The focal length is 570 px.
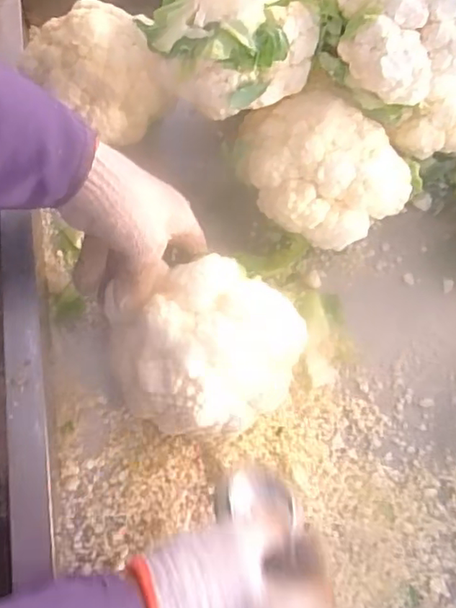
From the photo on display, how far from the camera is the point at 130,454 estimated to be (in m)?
0.510

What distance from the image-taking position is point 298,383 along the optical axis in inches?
21.63

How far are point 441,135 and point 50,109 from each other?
0.390 meters

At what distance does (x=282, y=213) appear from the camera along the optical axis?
515 millimetres

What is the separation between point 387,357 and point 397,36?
0.295 metres

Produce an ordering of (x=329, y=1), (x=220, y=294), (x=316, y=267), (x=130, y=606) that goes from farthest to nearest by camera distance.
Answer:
(x=316, y=267) > (x=329, y=1) > (x=220, y=294) > (x=130, y=606)

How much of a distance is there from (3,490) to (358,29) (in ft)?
2.277

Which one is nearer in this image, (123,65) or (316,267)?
(123,65)

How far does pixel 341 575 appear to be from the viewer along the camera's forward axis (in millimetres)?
516

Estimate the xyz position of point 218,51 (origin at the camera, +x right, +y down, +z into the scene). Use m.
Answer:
(-0.007, -0.209, 0.447)

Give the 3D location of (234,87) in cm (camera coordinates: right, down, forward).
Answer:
(0.6, -18.6, 46.8)

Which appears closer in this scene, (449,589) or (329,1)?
(329,1)

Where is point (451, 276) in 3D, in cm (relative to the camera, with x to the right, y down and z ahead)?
(22.9, -3.4, 62.6)

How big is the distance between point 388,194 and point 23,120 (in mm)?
331

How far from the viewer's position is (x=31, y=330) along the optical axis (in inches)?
18.35

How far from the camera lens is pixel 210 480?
0.509 metres

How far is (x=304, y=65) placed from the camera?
1.608 ft

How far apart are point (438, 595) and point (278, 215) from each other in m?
0.331

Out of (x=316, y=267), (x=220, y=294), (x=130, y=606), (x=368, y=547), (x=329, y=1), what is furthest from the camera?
(x=316, y=267)

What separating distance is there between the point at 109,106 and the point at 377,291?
0.326 metres

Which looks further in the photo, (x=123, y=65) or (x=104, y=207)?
(x=123, y=65)

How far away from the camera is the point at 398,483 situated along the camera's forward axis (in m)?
0.546

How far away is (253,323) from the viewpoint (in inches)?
17.11
